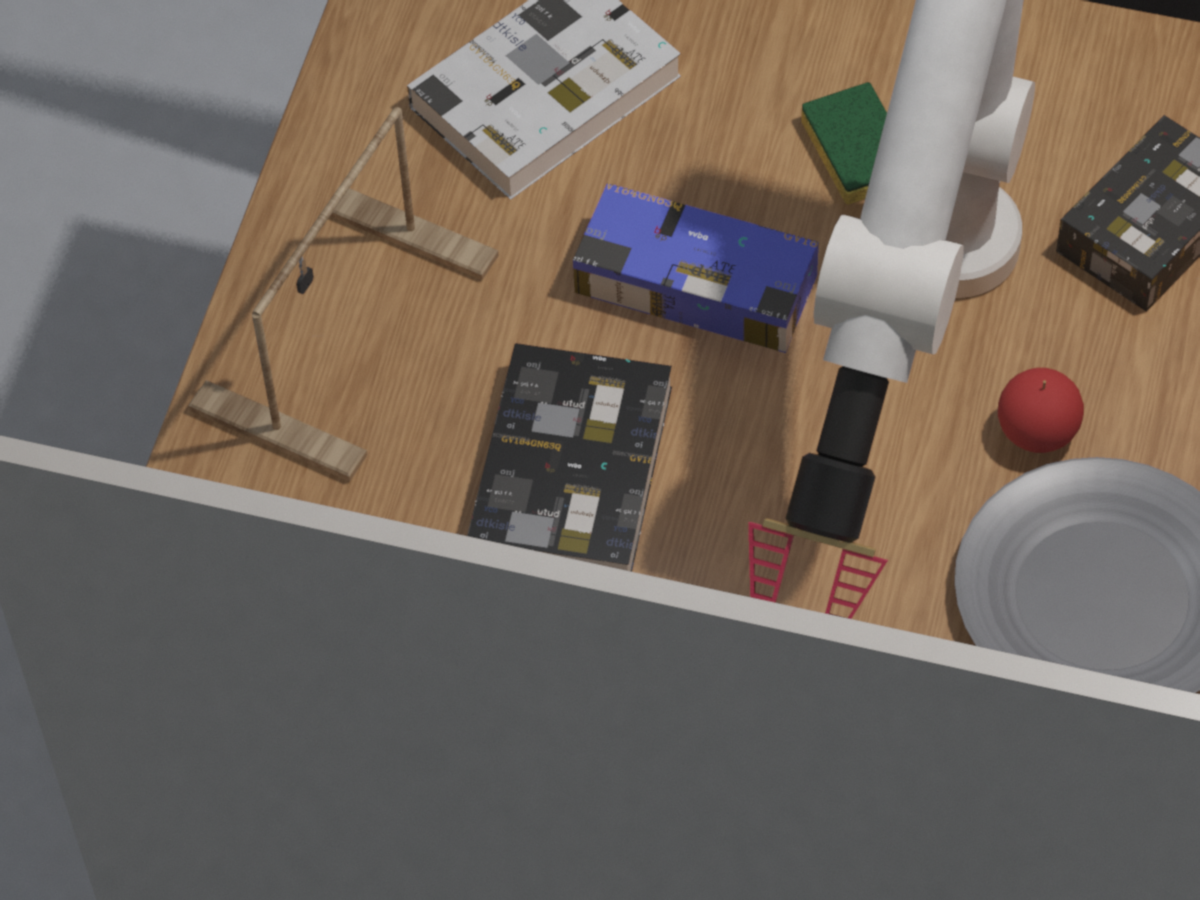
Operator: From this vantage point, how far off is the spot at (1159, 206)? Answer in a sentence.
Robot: The spot at (1159, 206) sits 3.21 meters from the camera.
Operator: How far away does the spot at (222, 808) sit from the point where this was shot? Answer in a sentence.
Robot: The range from the camera to the spot at (222, 808) is 3.09 meters.
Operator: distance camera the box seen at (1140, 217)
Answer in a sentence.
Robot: The box seen at (1140, 217) sits 3.20 meters from the camera.
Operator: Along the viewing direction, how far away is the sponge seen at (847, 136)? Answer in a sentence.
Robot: The z-distance from the camera to the sponge seen at (847, 136) is 3.29 meters.
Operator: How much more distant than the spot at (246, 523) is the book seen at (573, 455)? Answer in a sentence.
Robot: Compared with the spot at (246, 523), the book seen at (573, 455) is farther from the lens by 0.45 meters.
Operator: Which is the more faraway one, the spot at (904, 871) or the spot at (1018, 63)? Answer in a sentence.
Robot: Seen from the camera, of the spot at (904, 871) and the spot at (1018, 63) the further one is the spot at (1018, 63).
